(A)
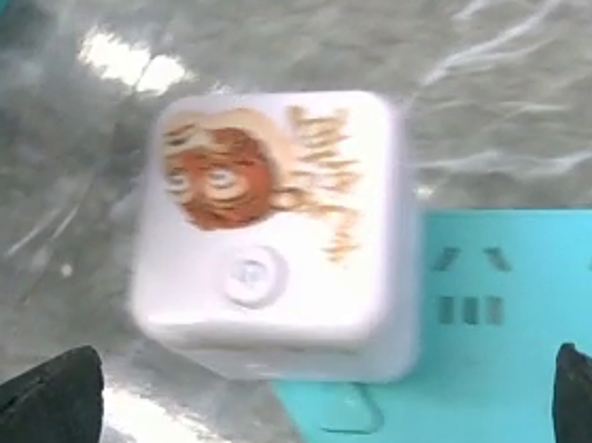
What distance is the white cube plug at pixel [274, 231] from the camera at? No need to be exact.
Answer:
17 cm
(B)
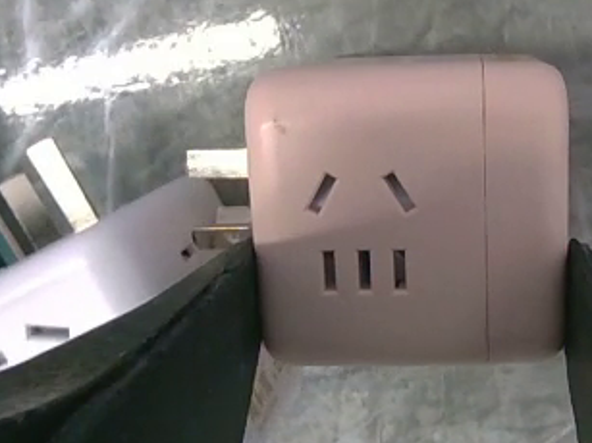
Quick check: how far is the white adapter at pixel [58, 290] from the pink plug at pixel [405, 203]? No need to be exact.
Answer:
7 cm
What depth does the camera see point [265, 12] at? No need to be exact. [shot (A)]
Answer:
28 cm
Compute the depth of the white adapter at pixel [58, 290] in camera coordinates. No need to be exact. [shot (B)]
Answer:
15 cm
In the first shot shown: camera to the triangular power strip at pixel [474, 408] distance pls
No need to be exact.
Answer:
21 cm
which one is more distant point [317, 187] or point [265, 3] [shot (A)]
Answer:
Point [265, 3]
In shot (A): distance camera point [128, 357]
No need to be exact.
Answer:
28 cm
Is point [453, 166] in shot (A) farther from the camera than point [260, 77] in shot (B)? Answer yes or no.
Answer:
Yes
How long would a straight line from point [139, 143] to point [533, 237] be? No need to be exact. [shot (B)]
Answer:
11 cm
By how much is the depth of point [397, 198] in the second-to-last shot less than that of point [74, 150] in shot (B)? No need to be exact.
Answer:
3 cm
